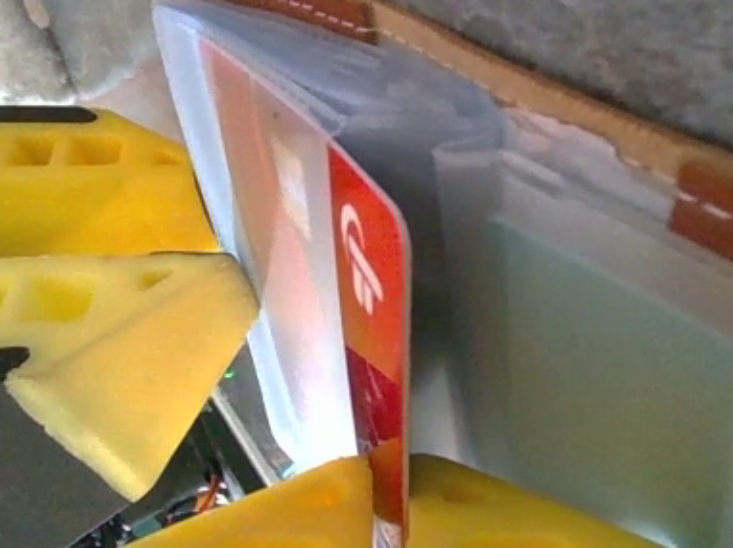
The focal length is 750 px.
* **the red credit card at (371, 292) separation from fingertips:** 1.3 in
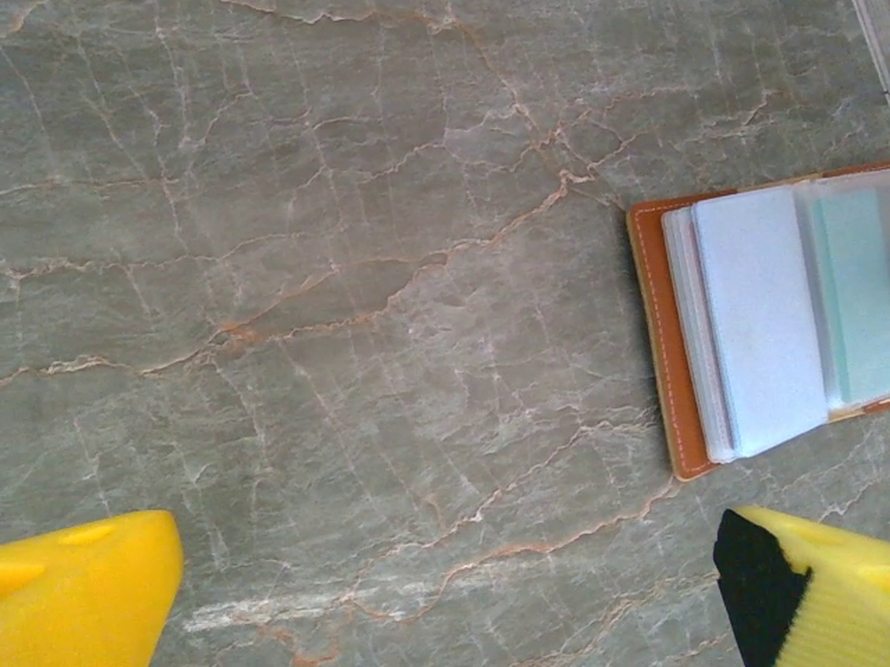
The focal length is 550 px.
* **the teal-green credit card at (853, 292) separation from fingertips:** 8.7 in
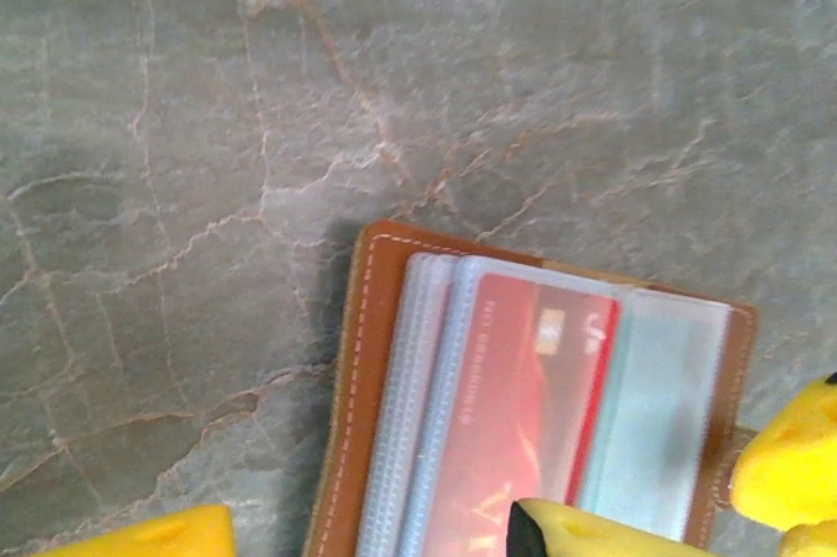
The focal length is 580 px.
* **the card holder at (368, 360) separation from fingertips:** 1.4 in
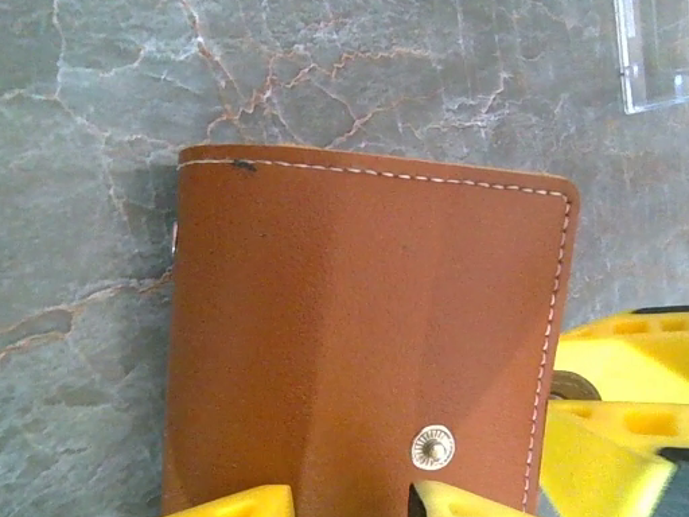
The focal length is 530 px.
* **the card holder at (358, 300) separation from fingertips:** 1.5 in
